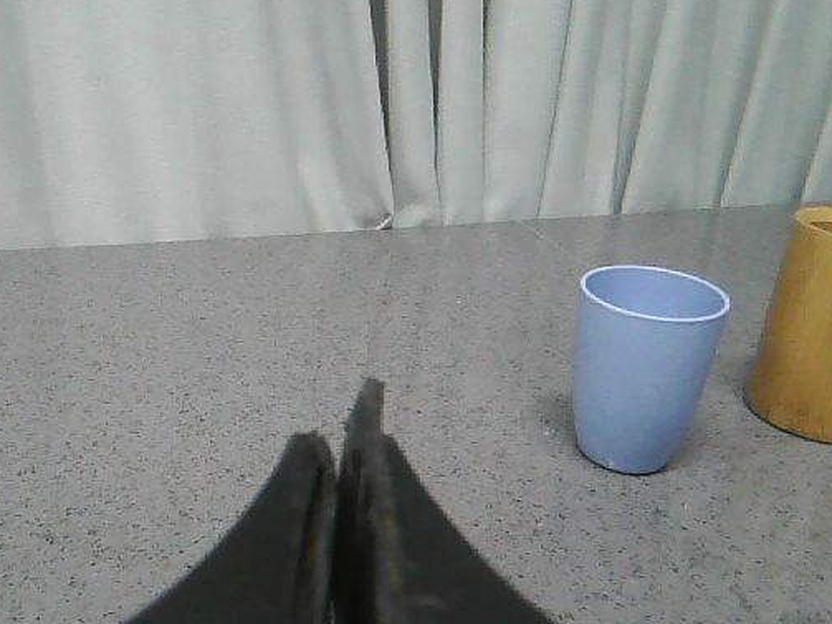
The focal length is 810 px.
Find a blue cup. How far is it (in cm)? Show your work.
Location: (647, 368)
Endpoints: (637, 473), (657, 267)
Span in pixels = √((657 - 637)² + (473 - 267)²) = 207 px
True span ≈ 12.1 cm
Distance = focal length · true span / span in pixels = 810 · 12.1 / 207 = 47.3 cm
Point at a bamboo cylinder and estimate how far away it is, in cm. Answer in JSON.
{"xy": [824, 323], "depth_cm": 48.3}
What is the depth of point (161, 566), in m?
0.39
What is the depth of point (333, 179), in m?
0.84
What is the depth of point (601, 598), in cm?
38.3
